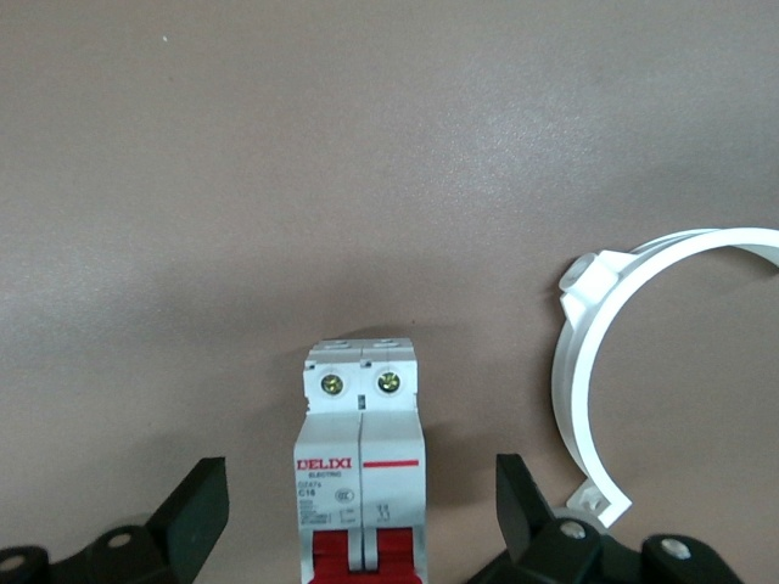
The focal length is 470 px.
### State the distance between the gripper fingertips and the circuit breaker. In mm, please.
The gap is 38 mm.

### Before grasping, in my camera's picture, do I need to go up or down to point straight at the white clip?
Up in the wrist-cam view.

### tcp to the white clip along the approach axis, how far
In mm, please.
Approximately 9 mm.

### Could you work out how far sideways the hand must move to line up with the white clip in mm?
Maybe 80 mm to the right.

